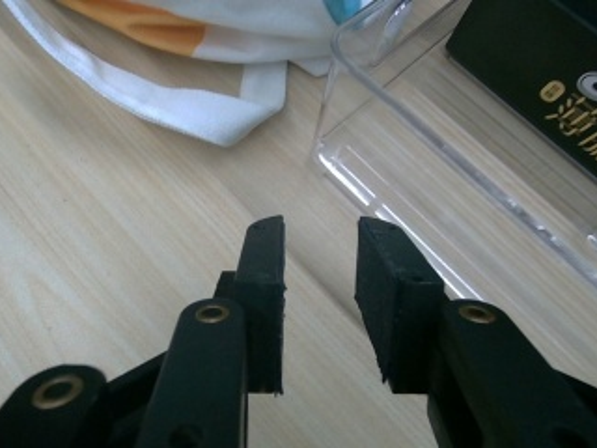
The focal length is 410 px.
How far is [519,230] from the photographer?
198mm

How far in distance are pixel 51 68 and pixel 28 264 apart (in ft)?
0.339

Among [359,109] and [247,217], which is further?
[359,109]

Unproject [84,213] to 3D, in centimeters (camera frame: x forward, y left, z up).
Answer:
(18.2, 9.7, 0.5)

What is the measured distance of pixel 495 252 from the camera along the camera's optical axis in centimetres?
19.4

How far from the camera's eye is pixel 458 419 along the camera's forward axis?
0.066 m

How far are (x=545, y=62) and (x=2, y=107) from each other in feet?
0.849

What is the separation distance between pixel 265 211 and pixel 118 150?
0.078 m

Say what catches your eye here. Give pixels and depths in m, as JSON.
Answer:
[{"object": "box", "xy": [584, 103], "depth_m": 0.185}]

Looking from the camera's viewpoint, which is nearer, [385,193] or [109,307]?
[109,307]

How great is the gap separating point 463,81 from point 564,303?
0.124 m

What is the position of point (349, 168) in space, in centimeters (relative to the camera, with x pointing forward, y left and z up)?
(20.0, -2.5, 2.7)

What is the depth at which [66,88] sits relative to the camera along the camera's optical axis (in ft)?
0.659

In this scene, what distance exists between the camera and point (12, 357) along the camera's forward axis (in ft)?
0.526

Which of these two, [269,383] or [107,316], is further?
[107,316]

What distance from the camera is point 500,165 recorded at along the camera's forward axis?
209 millimetres

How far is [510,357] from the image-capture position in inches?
2.41

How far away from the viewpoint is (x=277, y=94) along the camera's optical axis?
20.3 cm
